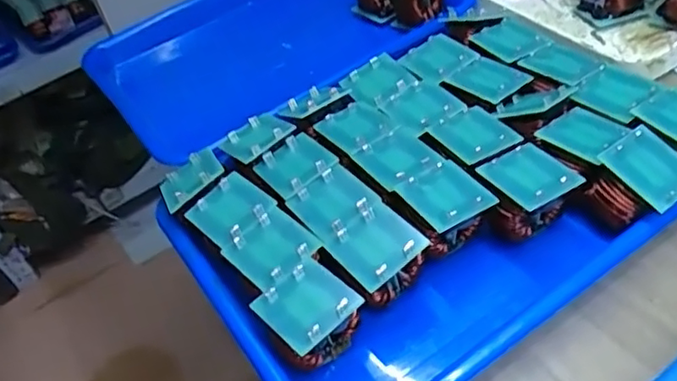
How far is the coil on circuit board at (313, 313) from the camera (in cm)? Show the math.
Edge pixels: (281, 339), (340, 279)
True size: about 4.8 cm
Size in the image = sqrt((340 - 281)^2 + (339 - 279)^2) = 84 px
Focal length: about 610 px
Depth = focal length * true size / size in the image = 610 * 4.8 / 84 = 34.9 cm
